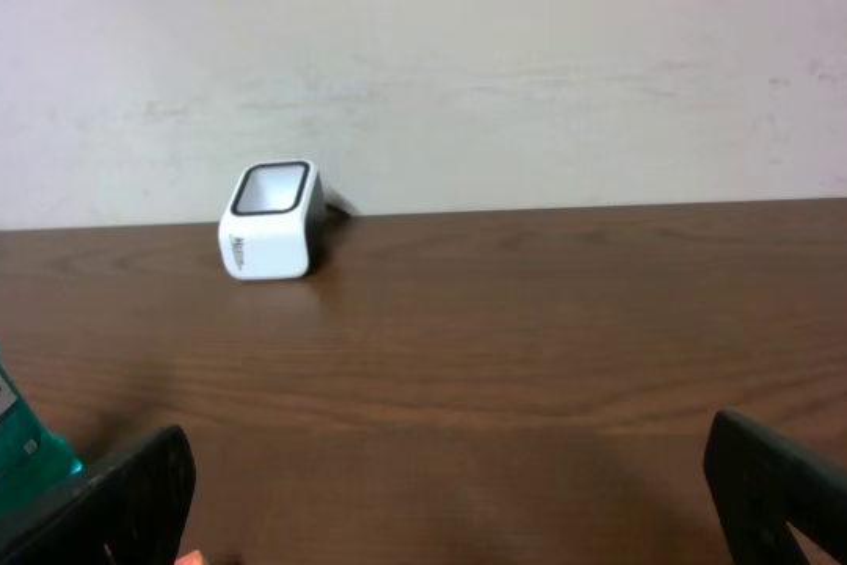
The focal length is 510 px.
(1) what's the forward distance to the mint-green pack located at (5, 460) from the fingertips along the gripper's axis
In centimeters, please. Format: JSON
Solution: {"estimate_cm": 12.6}
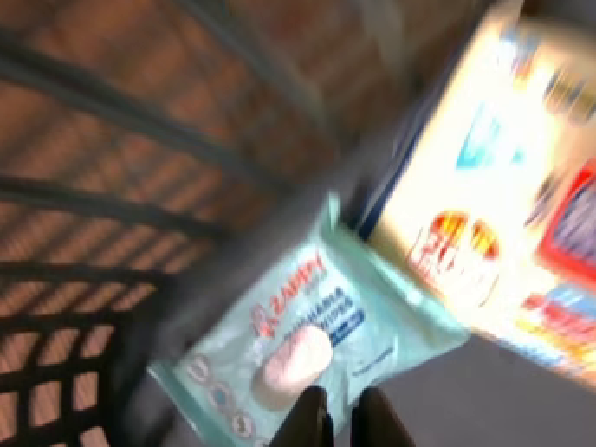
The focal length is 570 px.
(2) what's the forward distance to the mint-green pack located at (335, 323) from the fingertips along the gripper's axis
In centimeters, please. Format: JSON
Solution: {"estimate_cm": 12.0}
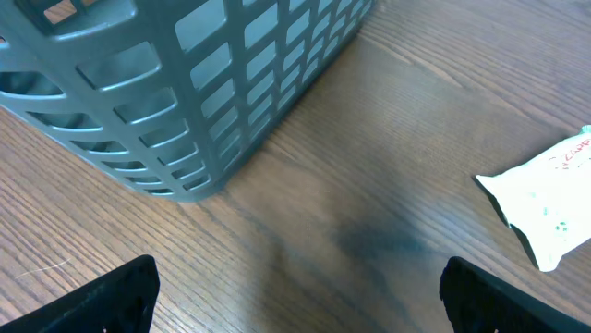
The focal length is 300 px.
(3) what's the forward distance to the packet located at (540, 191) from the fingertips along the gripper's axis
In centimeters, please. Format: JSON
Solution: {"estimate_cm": 13.9}
